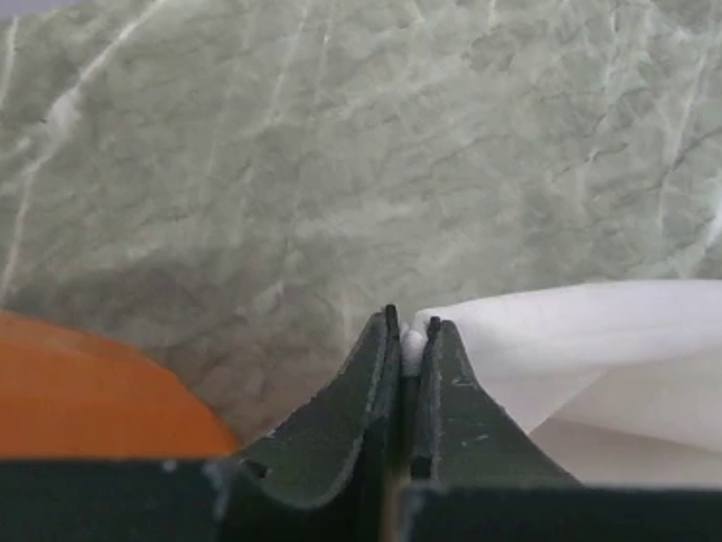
Q: Is the gap between the camera and the spot at <211, 228> smaller than 0.4 metres?
A: Yes.
Q: Is the distance from the camera to the spot at <605, 379> greater than the distance to the spot at <446, 346>?
A: Yes.
Q: Need depth of the spot at <263, 157> from the camera. In meters, please.
A: From where the picture was taken, the spot at <263, 157> is about 0.252 metres away.
Q: What is the distance between the camera and the spot at <217, 384>, in meters?
A: The distance between the lens and the spot at <217, 384> is 0.242 metres.
Q: From this vantage point, how far off is the spot at <462, 267>, in meters?
A: In camera coordinates, the spot at <462, 267> has a depth of 0.226 metres.
Q: What's the z-distance of the spot at <485, 454> from the camera, in meters?
A: Seen from the camera, the spot at <485, 454> lies at a depth of 0.082 metres.
